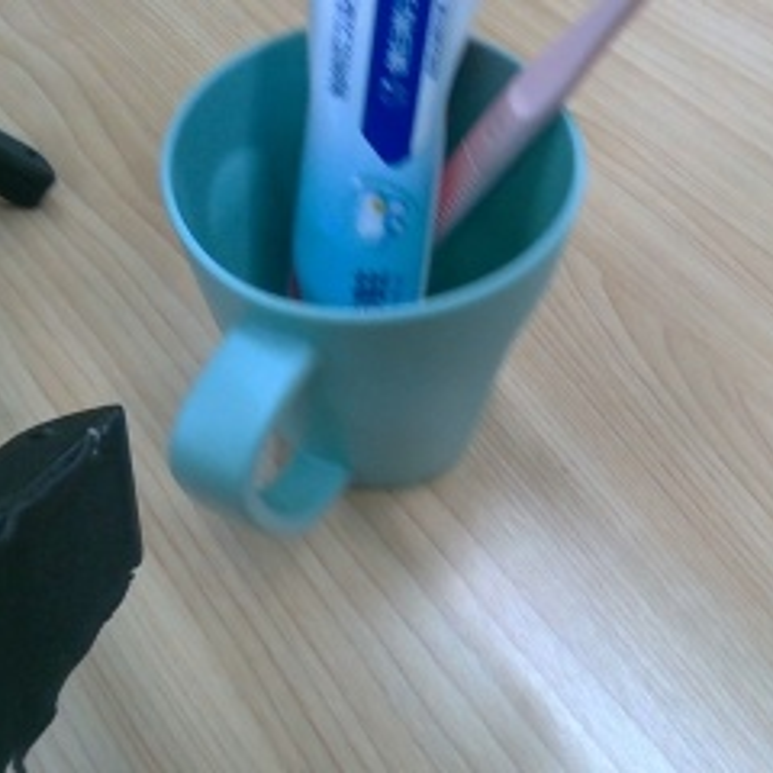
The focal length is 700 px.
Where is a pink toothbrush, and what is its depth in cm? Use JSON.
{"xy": [526, 104], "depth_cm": 14.7}
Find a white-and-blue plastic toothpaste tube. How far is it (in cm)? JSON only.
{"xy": [388, 43], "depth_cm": 12.9}
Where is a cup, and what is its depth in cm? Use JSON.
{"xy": [349, 388], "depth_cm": 14.6}
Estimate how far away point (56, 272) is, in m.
0.252
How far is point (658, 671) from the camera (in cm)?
18.8
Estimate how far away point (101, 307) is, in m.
0.244
